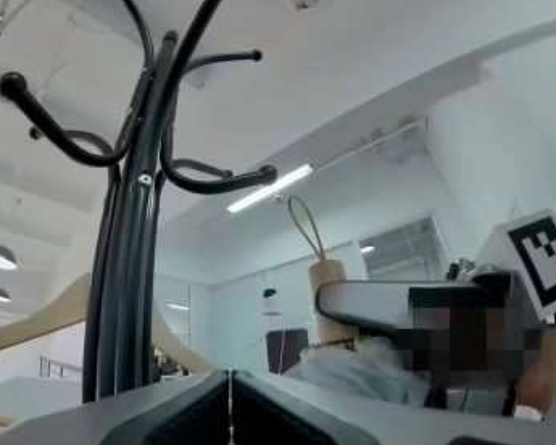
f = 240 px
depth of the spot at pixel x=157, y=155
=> Approx. 20 centimeters.
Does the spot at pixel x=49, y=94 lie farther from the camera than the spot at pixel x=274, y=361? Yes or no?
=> Yes.
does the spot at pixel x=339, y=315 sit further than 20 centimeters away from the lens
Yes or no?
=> No.
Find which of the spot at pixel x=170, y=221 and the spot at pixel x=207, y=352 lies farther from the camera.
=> The spot at pixel x=207, y=352.
